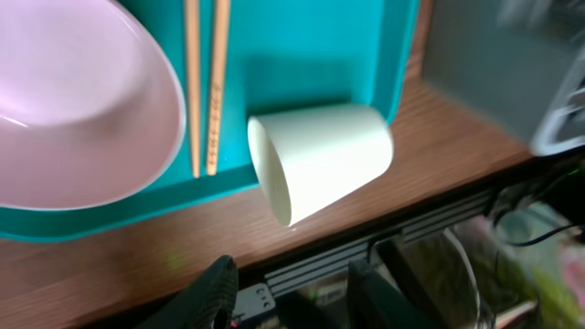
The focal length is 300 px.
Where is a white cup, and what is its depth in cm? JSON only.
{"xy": [322, 147], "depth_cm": 17.1}
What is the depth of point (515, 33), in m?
0.16
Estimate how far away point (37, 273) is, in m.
0.25
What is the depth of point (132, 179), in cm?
16.9
